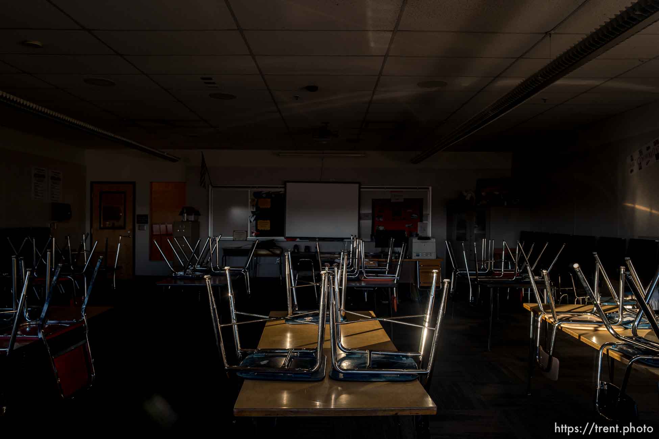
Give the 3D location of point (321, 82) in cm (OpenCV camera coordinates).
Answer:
(-8, -141, 480)

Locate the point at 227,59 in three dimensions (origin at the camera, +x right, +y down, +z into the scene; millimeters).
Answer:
(-901, -1420, 4148)

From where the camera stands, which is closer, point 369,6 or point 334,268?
point 334,268

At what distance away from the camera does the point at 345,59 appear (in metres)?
4.09

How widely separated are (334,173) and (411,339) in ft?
17.7

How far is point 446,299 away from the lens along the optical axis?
5.40 feet

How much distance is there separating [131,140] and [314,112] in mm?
3650

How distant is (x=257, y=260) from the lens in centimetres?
934

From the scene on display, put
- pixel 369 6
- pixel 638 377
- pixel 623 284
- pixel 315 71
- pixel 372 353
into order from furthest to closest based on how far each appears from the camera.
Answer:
1. pixel 315 71
2. pixel 638 377
3. pixel 369 6
4. pixel 623 284
5. pixel 372 353

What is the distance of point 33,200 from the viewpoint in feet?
26.2

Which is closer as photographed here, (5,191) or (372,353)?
(372,353)

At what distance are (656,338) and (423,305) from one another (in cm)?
498

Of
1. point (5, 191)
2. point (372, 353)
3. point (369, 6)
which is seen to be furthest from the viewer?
point (5, 191)

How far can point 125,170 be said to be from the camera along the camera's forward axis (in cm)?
972

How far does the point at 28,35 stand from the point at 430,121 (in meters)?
4.84

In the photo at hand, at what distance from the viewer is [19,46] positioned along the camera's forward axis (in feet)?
12.6

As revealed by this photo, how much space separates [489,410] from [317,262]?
5.12m

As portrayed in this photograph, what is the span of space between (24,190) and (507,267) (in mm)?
8292

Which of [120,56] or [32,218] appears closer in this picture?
[120,56]

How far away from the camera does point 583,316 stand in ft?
8.90

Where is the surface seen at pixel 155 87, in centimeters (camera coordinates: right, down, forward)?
(-188, -142, 505)

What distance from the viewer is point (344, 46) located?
379 centimetres

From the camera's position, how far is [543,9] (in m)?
3.10
